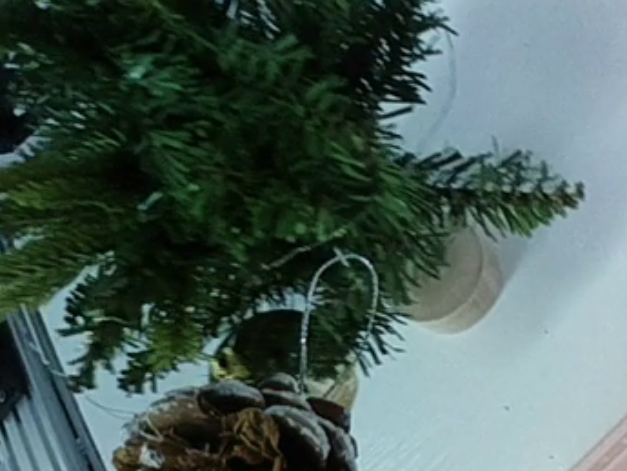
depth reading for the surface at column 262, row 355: 7.0 in
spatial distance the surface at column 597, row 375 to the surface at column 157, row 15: 13.3 in
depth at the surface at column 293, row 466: 3.7 in
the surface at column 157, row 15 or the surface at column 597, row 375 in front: the surface at column 157, row 15
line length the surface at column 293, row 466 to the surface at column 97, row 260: 4.5 in
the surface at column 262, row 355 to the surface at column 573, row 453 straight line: 10.8 in
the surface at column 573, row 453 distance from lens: 14.1 in
